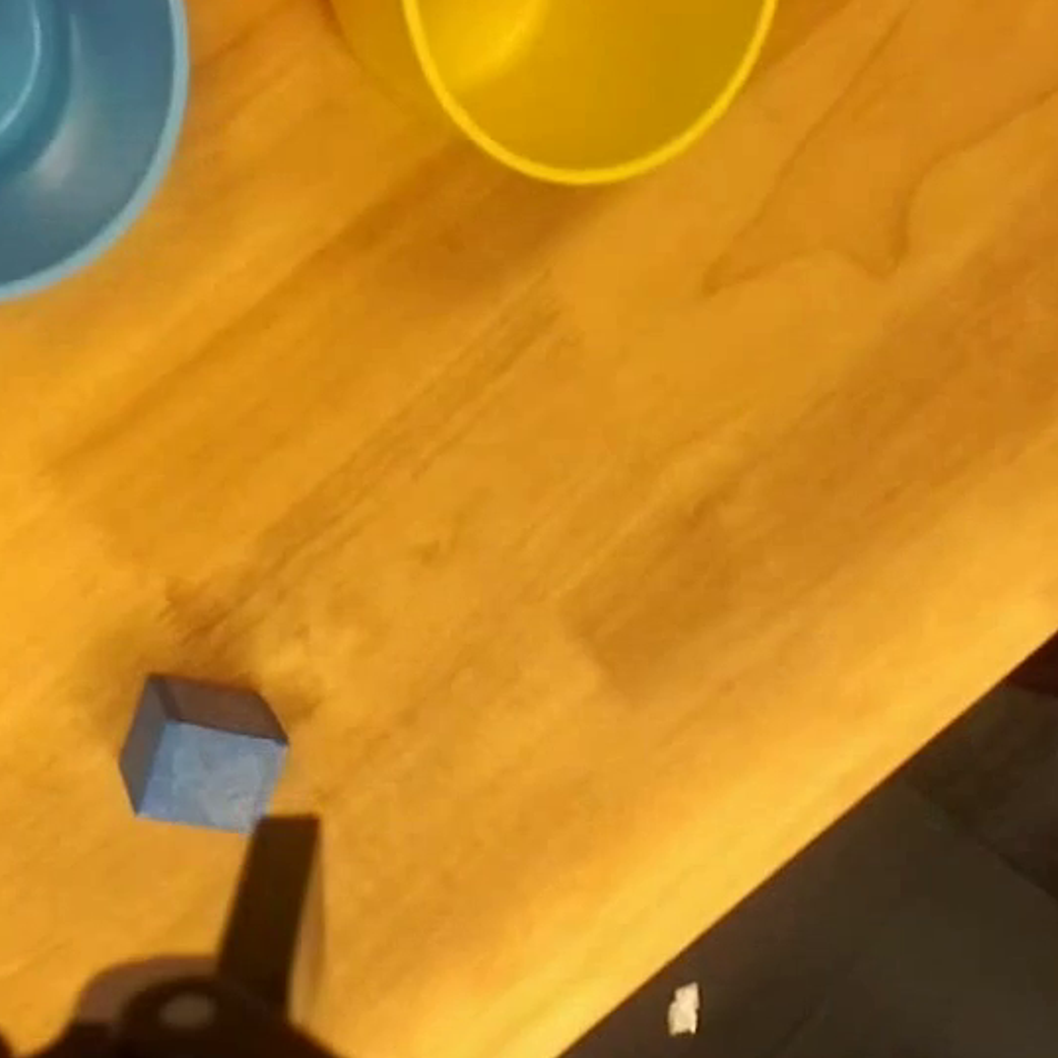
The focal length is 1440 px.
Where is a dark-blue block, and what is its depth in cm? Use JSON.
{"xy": [203, 753], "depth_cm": 36.9}
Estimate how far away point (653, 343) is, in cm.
39.8
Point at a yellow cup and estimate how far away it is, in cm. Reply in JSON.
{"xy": [580, 73], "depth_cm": 32.6}
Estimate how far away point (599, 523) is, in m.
0.417
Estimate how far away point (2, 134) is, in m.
0.300
